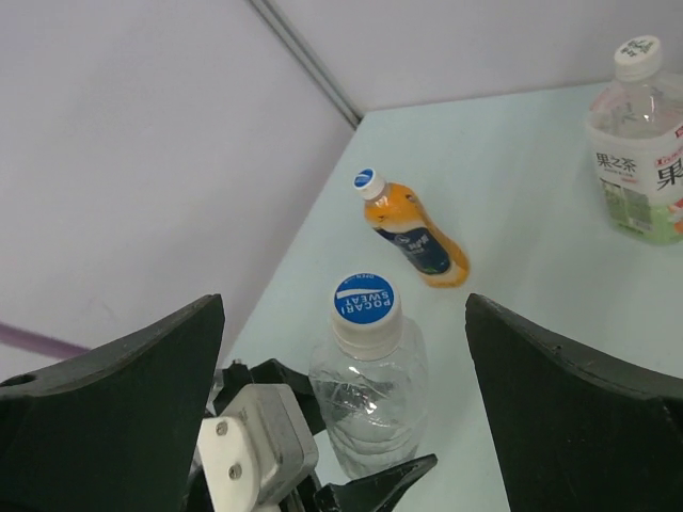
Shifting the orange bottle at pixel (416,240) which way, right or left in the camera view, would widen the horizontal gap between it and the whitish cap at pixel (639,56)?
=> left
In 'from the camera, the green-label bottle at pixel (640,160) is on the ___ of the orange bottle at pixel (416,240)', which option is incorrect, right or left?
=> left
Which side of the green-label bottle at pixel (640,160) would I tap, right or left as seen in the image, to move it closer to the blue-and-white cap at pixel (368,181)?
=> right
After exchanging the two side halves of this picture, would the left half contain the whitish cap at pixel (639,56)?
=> yes
